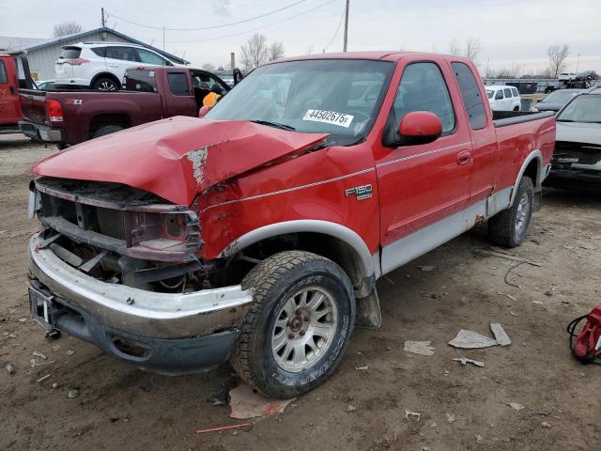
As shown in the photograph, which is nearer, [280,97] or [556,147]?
[280,97]

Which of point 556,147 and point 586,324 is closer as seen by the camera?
point 586,324

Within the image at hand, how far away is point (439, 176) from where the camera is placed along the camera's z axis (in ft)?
11.9

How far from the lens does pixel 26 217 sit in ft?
21.1

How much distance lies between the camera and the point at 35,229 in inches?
232

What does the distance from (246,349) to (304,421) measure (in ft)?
1.89

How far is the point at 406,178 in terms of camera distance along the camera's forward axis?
10.8ft

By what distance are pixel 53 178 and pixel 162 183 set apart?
3.63ft

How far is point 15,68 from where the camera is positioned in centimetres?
1248

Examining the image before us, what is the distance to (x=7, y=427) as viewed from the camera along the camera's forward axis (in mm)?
2625

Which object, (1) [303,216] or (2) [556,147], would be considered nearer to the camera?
(1) [303,216]

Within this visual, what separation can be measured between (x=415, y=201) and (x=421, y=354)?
3.47 feet

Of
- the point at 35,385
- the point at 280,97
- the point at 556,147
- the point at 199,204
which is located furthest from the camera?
the point at 556,147

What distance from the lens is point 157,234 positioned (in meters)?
2.34

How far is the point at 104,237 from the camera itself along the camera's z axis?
8.30 ft

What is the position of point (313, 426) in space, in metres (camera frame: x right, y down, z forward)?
(0.07, 1.08, 2.63)

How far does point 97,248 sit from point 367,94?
6.49 ft

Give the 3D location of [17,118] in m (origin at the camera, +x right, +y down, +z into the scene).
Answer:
(-7.38, -2.78, 12.66)

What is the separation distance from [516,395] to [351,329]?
40.9 inches

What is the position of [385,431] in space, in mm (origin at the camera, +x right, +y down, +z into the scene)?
(454, 1100, 2594)

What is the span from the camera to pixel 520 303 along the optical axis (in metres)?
4.13

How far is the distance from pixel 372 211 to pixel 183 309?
137 centimetres

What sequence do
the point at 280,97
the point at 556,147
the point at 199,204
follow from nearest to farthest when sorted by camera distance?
the point at 199,204 → the point at 280,97 → the point at 556,147
